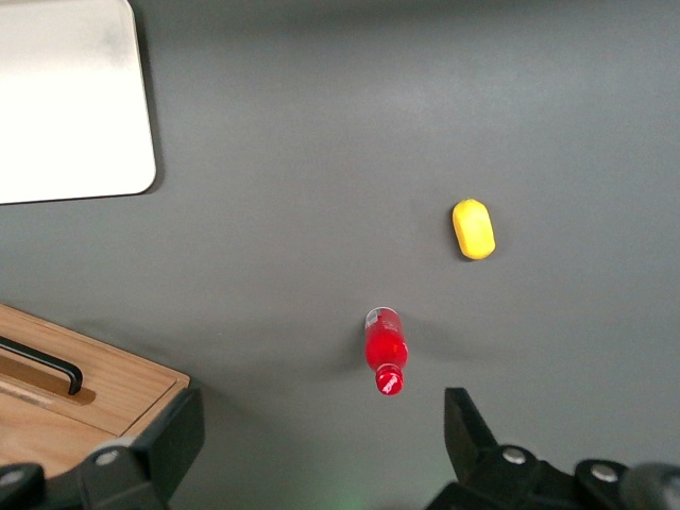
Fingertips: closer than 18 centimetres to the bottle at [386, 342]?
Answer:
nope
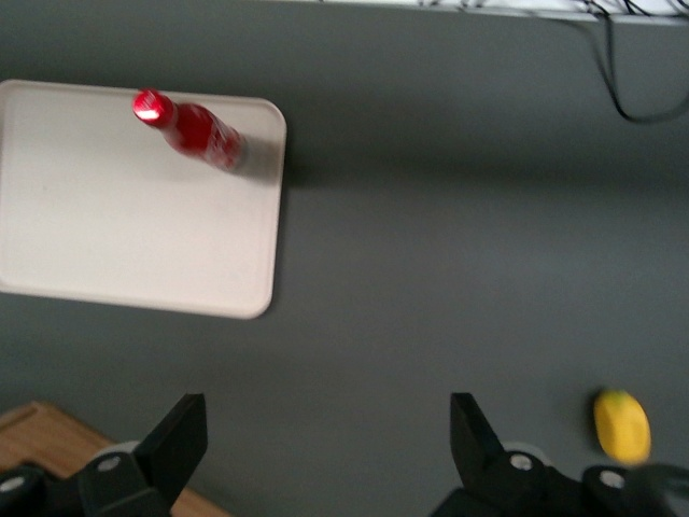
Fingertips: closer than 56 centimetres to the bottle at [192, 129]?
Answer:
yep
